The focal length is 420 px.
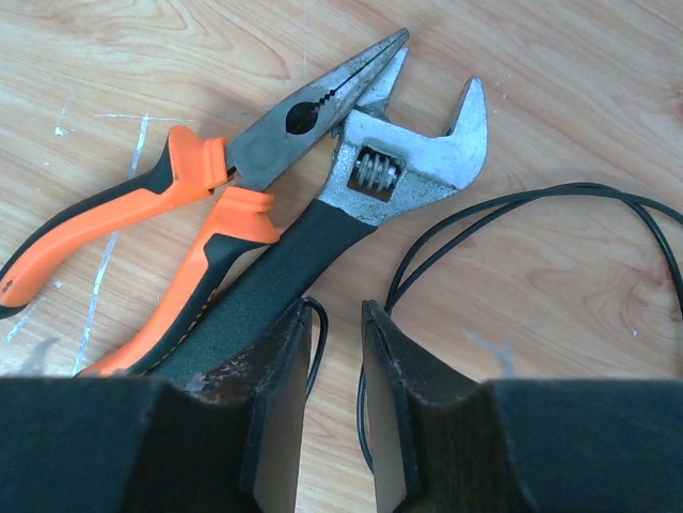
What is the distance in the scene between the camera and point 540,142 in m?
0.151

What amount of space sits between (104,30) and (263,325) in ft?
0.371

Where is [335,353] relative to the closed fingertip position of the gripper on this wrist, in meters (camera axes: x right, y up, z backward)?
(0.005, -0.018, -0.008)

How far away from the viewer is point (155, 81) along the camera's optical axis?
0.140m

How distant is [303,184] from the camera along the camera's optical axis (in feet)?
0.481

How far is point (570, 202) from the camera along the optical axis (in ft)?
0.507

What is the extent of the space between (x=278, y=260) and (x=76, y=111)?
0.281ft

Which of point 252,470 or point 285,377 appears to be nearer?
point 252,470

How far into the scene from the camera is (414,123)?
0.147 m

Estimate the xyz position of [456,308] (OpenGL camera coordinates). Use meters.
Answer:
(0.045, -0.021, -0.157)

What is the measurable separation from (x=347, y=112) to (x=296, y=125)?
0.017 metres

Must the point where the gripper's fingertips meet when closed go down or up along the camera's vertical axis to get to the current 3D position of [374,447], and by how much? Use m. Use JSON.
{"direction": "down", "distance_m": 0.033}

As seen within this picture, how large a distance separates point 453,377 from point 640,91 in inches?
5.55

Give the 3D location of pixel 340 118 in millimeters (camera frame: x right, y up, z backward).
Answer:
(1, 42, -130)

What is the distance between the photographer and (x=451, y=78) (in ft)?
0.479

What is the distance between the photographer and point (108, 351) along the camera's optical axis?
152 millimetres

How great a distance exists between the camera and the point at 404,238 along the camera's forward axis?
0.152 m

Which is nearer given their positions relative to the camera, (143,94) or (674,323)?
(143,94)

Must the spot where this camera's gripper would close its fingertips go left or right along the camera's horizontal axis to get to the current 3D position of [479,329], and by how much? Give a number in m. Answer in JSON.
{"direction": "right", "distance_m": 0.061}

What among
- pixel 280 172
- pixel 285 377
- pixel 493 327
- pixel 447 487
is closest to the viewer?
pixel 447 487

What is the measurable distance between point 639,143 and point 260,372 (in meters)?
0.159

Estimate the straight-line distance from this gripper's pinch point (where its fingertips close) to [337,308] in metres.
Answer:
0.008

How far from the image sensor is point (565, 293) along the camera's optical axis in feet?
0.522

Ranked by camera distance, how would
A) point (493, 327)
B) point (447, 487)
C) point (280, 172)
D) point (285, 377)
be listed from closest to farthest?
1. point (447, 487)
2. point (285, 377)
3. point (280, 172)
4. point (493, 327)

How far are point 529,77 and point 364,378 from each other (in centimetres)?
12.6

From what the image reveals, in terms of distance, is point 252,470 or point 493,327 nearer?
point 252,470

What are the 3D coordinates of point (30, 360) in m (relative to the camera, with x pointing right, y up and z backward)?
(-0.113, -0.039, -0.151)
